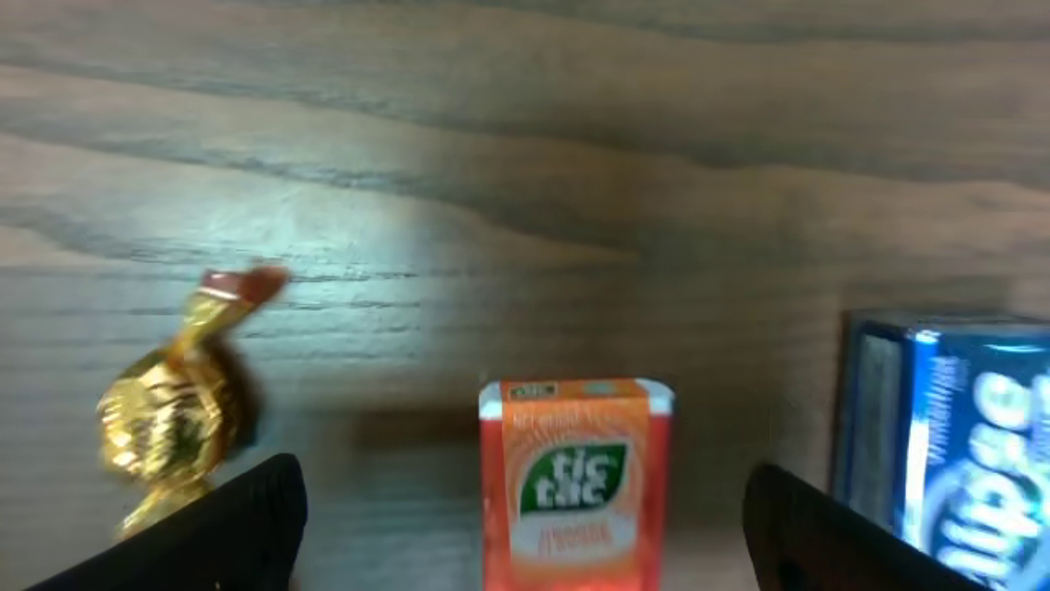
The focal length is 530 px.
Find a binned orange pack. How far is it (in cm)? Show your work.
Pixel: (575, 434)
Opposite edges: (483, 485), (665, 485)
Span in pixels = 665 - 483 = 182 px
Physical span ≈ 3.7 cm
Distance = focal length · physical span / span in pixels = 530 · 3.7 / 182 = 10.8 cm
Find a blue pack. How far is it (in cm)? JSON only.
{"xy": [942, 434], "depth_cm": 10.3}
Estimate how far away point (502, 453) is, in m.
0.102
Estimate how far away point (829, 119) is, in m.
0.124
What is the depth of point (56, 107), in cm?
10.6
